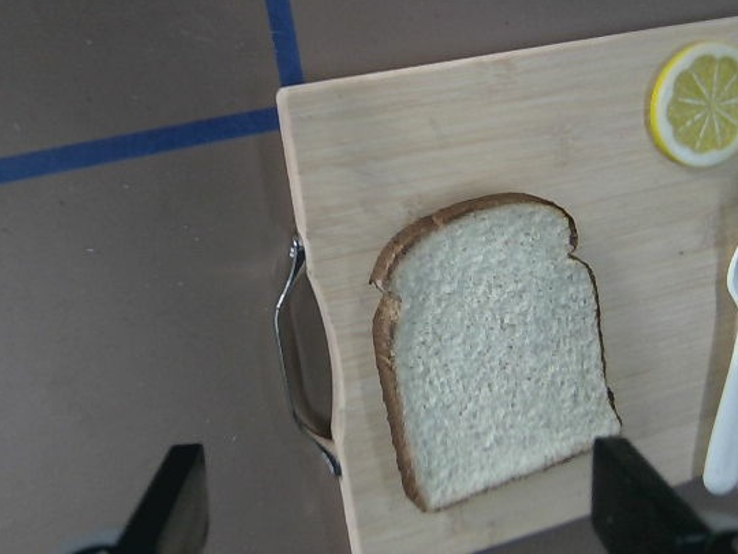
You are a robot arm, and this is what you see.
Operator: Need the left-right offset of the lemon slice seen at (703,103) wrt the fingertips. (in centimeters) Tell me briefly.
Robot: 15.4 cm right, more or less.
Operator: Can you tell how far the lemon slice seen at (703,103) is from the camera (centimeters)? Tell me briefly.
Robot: About 29.6 cm from the camera.
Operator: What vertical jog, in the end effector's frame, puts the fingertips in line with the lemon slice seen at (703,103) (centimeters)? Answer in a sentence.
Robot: Nudge it 9.9 cm up.
